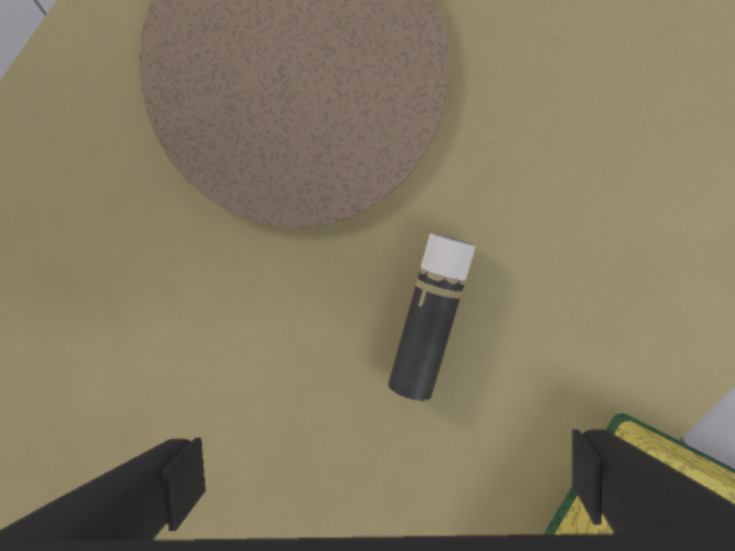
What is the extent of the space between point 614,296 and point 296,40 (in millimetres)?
125

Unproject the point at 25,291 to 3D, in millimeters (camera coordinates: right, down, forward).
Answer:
(-115, 6, 199)

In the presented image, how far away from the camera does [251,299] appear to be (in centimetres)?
18.9

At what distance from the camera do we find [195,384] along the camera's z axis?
196 mm

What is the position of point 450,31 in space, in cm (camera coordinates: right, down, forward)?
(2.5, -7.3, 16.9)

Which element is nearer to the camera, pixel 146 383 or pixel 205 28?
pixel 205 28

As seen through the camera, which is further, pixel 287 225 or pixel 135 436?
pixel 135 436

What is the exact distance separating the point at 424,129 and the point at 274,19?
0.056 meters

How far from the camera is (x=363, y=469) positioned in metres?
0.191

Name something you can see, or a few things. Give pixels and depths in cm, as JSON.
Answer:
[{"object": "battery", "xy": [431, 316], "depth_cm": 16.7}, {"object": "coaster", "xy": [294, 100], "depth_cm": 17.4}]

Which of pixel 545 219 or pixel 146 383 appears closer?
pixel 545 219

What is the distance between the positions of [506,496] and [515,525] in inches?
0.42

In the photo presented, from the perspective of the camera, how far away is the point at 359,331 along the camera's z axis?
18.5 cm

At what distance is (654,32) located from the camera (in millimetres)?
161

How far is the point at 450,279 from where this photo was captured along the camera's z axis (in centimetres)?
16.5

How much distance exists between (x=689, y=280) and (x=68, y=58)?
8.17 inches

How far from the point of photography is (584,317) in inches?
6.88

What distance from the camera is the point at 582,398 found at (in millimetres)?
178
